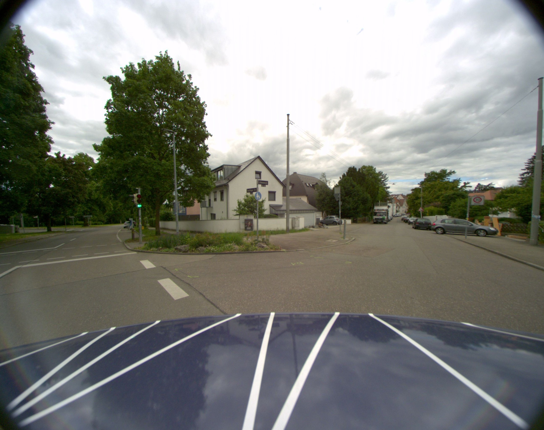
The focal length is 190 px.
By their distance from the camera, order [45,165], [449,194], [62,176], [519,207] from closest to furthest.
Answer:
[45,165], [62,176], [519,207], [449,194]

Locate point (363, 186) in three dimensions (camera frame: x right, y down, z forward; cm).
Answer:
(1884, -646, 3986)

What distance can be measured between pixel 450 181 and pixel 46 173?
8067 cm

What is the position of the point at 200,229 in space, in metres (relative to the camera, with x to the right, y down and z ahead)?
(-6.73, 1.18, 17.64)

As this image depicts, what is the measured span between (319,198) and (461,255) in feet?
94.5

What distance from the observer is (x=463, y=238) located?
14.1 metres

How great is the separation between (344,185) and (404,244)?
2616 cm

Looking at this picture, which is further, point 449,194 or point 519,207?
point 449,194

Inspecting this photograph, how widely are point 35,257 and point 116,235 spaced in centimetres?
1329

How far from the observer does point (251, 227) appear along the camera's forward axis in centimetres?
1516

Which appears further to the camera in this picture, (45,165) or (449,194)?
(449,194)

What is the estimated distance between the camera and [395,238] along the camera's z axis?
503 inches

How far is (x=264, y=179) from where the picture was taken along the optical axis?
2471 cm

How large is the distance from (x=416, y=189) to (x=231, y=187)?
55603 mm

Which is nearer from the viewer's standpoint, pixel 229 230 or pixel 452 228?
pixel 229 230

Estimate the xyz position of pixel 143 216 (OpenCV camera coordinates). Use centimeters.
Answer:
(-1845, -12, 2711)

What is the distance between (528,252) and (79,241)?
28.6 meters

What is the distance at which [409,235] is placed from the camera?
1562 centimetres

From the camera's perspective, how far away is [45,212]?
27782 millimetres

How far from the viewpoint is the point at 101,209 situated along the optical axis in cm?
5753

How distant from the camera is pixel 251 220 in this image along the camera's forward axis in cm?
1511

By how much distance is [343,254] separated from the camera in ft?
25.3

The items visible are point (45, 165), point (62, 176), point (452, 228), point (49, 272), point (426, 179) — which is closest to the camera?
point (49, 272)
